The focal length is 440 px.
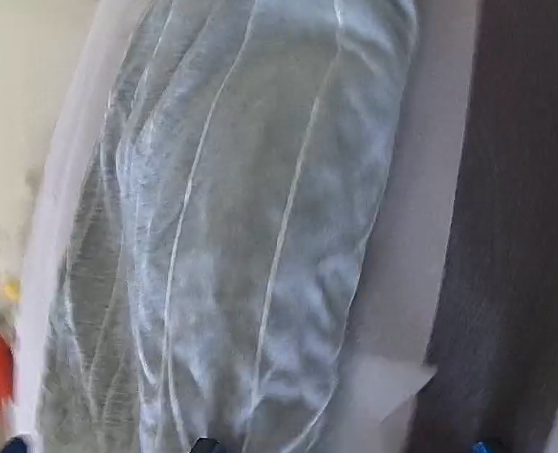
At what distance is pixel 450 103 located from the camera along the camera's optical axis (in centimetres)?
17.1

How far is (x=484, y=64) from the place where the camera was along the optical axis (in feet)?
0.535

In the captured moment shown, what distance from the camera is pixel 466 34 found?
0.172m

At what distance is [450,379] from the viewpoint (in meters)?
0.142

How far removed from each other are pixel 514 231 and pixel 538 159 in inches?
1.12

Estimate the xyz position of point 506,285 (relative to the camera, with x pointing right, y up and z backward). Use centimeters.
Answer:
(7.6, -1.8, -13.8)

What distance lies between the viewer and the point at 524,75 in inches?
5.90

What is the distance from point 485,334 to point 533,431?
0.122 ft

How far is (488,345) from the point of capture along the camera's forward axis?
0.136 metres

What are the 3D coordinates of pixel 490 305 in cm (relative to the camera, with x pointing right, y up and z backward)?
(7.1, -2.5, -13.9)

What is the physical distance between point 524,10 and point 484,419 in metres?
0.165

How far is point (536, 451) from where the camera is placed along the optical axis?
0.370ft

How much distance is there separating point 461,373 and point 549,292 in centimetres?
4.2

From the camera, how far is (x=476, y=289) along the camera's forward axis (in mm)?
145

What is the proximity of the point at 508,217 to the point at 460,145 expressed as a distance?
0.036 m

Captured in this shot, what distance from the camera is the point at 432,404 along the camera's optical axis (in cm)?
14.4

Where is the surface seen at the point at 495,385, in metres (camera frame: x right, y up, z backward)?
(0.072, -0.051, -0.130)

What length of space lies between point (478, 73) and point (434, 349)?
0.113 meters
